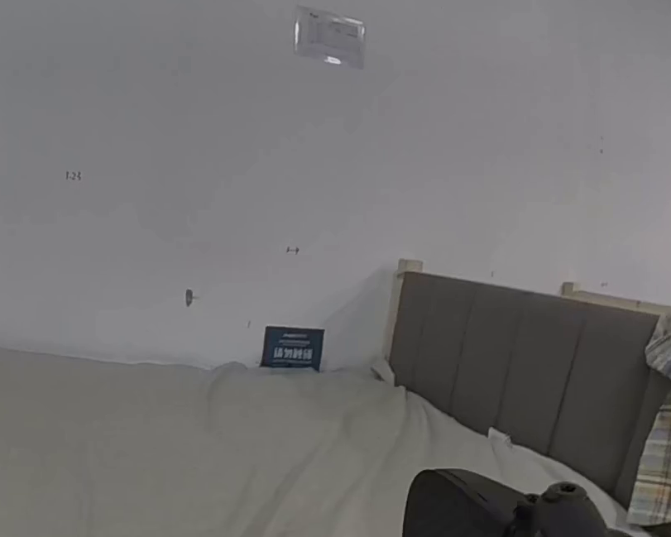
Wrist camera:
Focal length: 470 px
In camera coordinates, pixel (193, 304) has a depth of 119.3 cm.
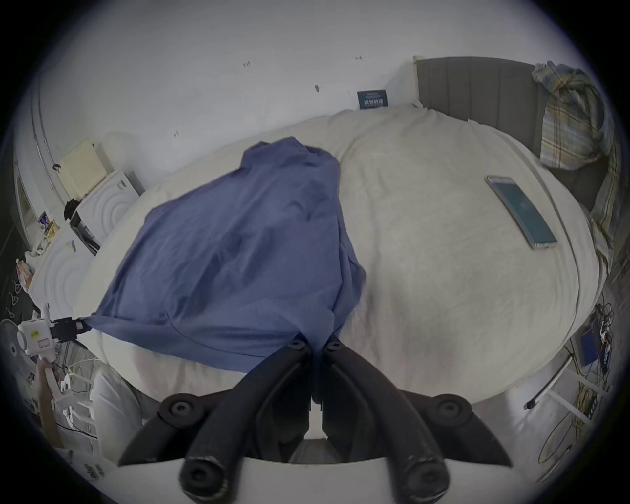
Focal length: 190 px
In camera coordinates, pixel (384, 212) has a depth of 23.1 cm.
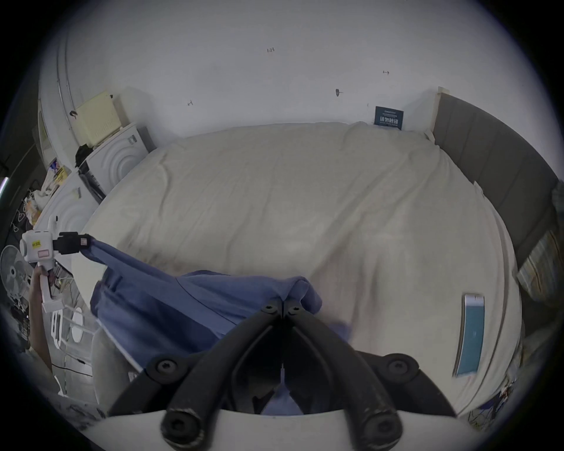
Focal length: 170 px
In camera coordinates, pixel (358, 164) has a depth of 45.2 cm.
